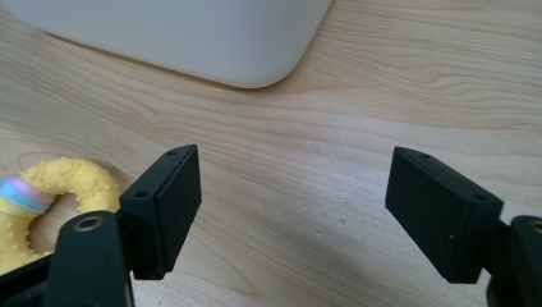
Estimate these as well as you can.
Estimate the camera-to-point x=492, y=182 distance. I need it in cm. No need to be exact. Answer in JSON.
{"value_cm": 14}
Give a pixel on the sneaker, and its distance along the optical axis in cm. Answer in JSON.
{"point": null, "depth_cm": null}
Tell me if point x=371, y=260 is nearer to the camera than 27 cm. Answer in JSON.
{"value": true}
